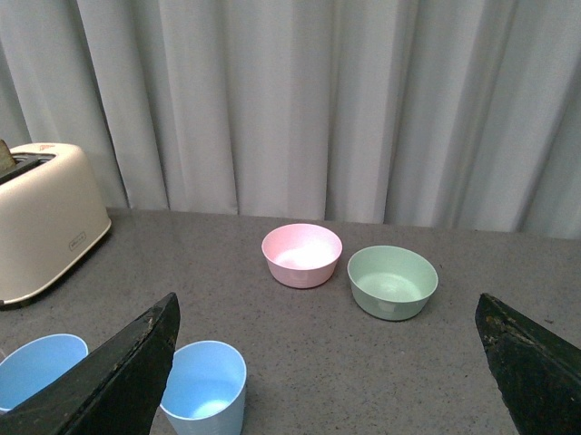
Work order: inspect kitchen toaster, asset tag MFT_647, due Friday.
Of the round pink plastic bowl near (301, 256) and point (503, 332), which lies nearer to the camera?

Point (503, 332)

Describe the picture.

A pink bowl, a green bowl, two light blue cup-like containers and a cream toaster sit on a dark surface in front of a pale curtain, with dark gripper fingers at the sides.

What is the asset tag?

MFT_647

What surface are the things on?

They are on a flat, dark grey-brown tabletop.

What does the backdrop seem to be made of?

Pleated fabric

